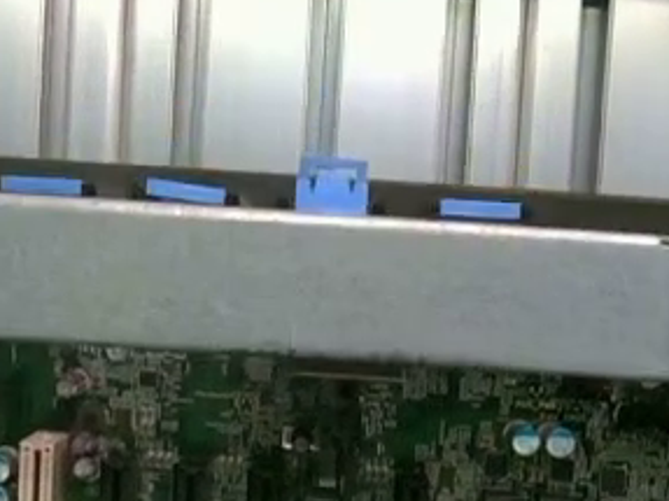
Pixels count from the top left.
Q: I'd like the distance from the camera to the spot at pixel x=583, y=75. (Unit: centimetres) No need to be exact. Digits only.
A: 28
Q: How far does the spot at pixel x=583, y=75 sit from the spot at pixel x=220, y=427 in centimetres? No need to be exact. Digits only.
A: 15
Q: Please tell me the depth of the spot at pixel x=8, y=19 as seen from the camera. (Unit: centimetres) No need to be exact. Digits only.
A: 27
